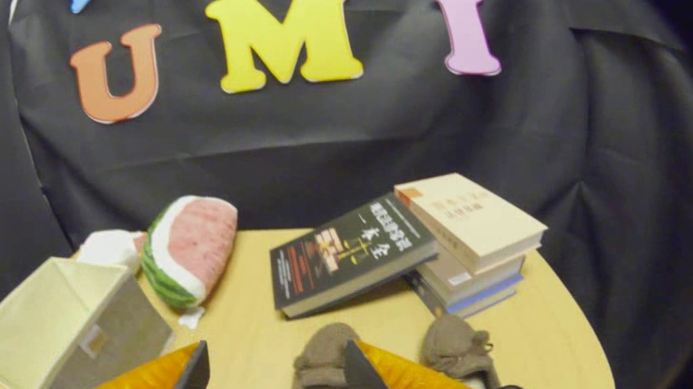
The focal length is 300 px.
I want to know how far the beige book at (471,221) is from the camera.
around 458 millimetres

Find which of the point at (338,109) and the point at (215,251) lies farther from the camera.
the point at (338,109)

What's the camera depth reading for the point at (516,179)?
around 823 millimetres

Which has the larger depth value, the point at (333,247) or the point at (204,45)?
the point at (204,45)

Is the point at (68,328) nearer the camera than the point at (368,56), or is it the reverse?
the point at (68,328)

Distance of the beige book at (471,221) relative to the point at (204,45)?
around 743 millimetres

